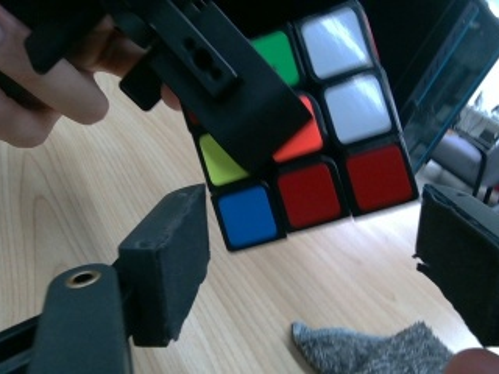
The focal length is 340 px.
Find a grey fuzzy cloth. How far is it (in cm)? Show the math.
Position in the image: (340, 351)
Endpoints: (298, 348), (446, 348)
Size in the image = 446 - 298 = 148 px
Actual size ≈ 8.9 cm
Distance = focal length × actual size / size in the image = 340 × 8.9 / 148 = 20.4 cm
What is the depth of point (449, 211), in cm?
9.9
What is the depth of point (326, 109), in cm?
7.6
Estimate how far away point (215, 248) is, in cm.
24.3
